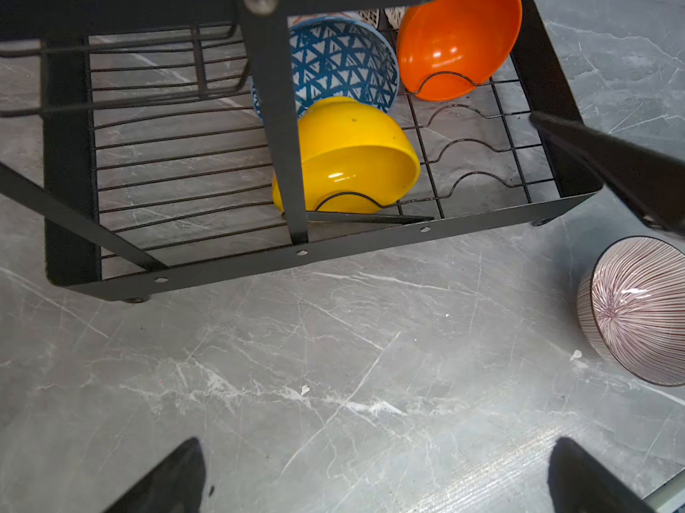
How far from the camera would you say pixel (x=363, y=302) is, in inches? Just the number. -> 12.2
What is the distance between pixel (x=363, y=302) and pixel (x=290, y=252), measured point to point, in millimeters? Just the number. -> 82
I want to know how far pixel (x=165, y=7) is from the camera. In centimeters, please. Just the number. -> 8.9
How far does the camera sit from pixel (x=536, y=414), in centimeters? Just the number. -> 29.0
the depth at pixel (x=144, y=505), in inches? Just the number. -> 2.9
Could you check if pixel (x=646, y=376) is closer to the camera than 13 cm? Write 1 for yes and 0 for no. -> 0
